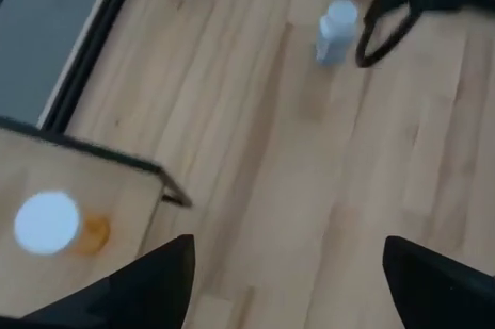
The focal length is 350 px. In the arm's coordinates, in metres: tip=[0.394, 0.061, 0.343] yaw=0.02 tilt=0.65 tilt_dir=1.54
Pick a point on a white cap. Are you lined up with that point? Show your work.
White cap: at (47, 217)
Spot straight below the gripper: (263, 290)
Offset right in the picture ≈ -0.158 m
Offset up in the picture ≈ 0.041 m
Picture right, in the arm's axes = (cos(yaw), sin(yaw)) = (cos(0.02), sin(0.02)) = (1.000, 0.020)
Picture up, in the arm's axes = (-sin(yaw), cos(yaw)) = (-0.020, 1.000)
Move = offset right × picture right + offset up × picture up = -0.158 × (1.000, 0.020) + 0.041 × (-0.020, 1.000) = (-0.159, 0.038) m
New position = tip + move = (0.394, 0.061) + (-0.159, 0.038) = (0.235, 0.099) m
Length of the move = √((-0.159)² + 0.038²) = 0.163 m
Lined up (within 0.02 m)? 0.163 ≥ 0.02, so no
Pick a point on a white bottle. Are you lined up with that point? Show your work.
White bottle: at (337, 33)
Spot straight below the gripper: (263, 290)
Offset right in the picture ≈ 0.094 m
Offset up in the picture ≈ 0.325 m
Picture right, in the arm's axes = (cos(yaw), sin(yaw)) = (cos(0.02), sin(0.02)) = (1.000, 0.020)
Picture up, in the arm's axes = (-sin(yaw), cos(yaw)) = (-0.020, 1.000)
Move = offset right × picture right + offset up × picture up = 0.094 × (1.000, 0.020) + 0.325 × (-0.020, 1.000) = (0.087, 0.327) m
New position = tip + move = (0.394, 0.061) + (0.087, 0.327) = (0.481, 0.388) m
Length of the move = √(0.087² + 0.327²) = 0.338 m
Lined up (within 0.02 m)? 0.338 ≥ 0.02, so no
